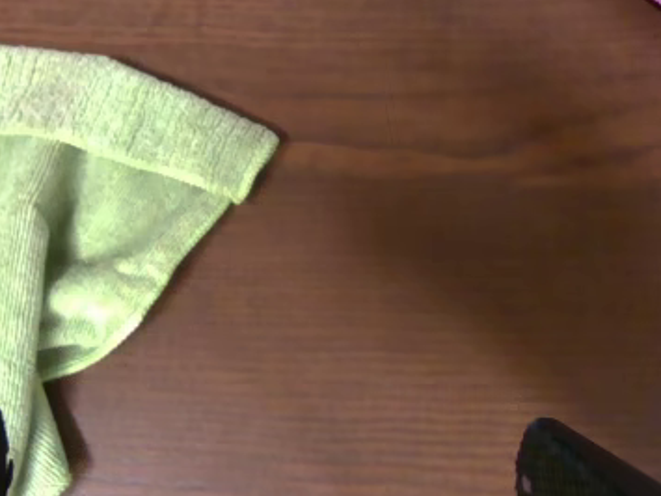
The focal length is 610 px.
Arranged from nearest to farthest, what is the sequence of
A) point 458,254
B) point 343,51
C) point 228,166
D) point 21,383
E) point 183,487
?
point 21,383 → point 183,487 → point 228,166 → point 458,254 → point 343,51

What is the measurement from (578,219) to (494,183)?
45 millimetres

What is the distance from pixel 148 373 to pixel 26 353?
0.056m

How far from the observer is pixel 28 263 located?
0.253m

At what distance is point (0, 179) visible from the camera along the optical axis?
11.28 inches

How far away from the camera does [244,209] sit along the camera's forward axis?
30.4 cm

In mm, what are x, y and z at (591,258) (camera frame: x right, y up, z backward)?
(127, -5, -314)

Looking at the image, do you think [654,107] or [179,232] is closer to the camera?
[179,232]

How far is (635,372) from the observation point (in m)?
0.300

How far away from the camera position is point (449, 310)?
11.81 inches

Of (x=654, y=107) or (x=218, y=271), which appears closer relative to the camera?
(x=218, y=271)

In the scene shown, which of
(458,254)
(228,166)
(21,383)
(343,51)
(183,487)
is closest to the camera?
(21,383)

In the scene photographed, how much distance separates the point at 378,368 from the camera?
28.9 centimetres

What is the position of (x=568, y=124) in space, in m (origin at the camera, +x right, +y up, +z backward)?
(0.125, 0.066, -0.335)

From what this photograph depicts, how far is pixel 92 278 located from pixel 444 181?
18.1 centimetres

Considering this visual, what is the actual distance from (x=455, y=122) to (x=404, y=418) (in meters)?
0.155

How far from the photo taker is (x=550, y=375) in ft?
0.970

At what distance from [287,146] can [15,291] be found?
15.1cm

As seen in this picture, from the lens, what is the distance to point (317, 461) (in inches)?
10.80

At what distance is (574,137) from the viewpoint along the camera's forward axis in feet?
1.093

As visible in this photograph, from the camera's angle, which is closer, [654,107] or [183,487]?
[183,487]

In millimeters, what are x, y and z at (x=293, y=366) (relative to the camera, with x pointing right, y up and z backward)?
(-18, -55, -285)

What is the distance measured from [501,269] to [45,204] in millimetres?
223
